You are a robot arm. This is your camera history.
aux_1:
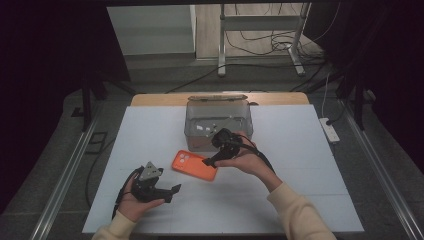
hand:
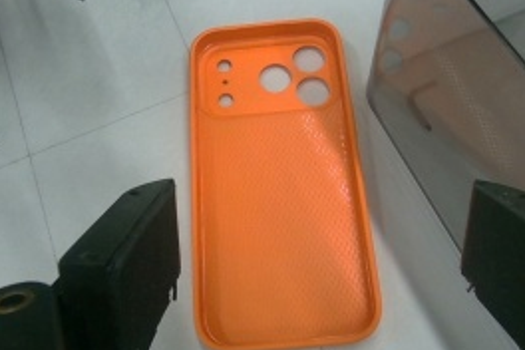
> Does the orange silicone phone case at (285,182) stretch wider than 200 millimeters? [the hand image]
No.
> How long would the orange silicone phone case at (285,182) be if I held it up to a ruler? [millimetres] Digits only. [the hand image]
156
